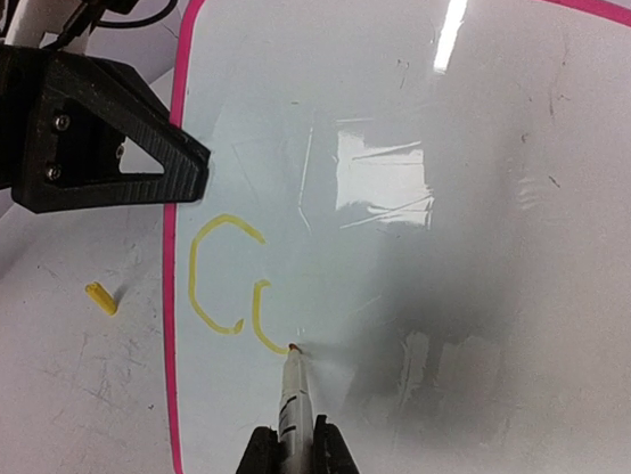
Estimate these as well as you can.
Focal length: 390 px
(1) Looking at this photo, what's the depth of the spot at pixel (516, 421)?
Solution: 12.7 centimetres
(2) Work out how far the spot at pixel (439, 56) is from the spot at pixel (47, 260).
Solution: 47.3 centimetres
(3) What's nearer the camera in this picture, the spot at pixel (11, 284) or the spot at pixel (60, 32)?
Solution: the spot at pixel (60, 32)
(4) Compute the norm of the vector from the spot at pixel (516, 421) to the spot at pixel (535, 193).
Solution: 8.7 centimetres
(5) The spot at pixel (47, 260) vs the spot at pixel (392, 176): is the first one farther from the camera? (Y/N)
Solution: Y
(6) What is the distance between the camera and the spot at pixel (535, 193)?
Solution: 10.5 centimetres
